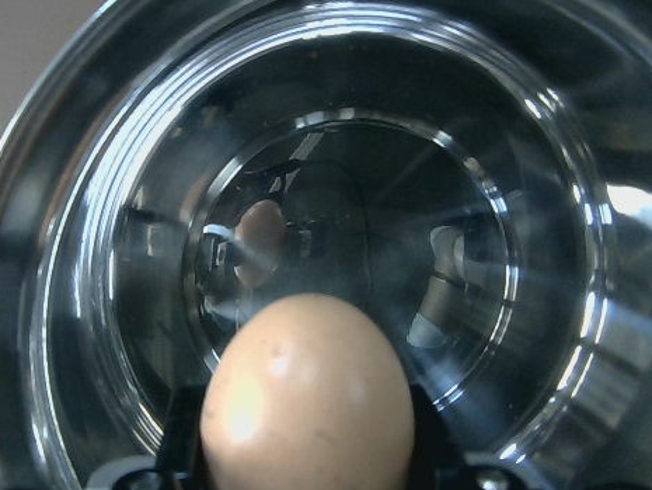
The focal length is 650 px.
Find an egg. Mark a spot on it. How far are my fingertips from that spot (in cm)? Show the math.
Where the fingertips would meet: at (297, 423), depth ≈ 16.0 cm
Egg: at (307, 426), depth ≈ 12.5 cm
Ahead = object depth − fingertip depth = 12.5 − 16.0 = -3.5 cm
Right of the fingertips ≈ -0.1 cm
Down from the fingertips ≈ -1.2 cm
Distance = √(ahead² + right² + down²) = √((-3.5)² + (-0.1)² + (-1.2)²) = 3.7 cm
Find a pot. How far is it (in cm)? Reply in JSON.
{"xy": [442, 68], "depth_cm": 23.1}
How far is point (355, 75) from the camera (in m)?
0.234
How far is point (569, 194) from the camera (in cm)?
24.1
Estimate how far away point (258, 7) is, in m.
0.181
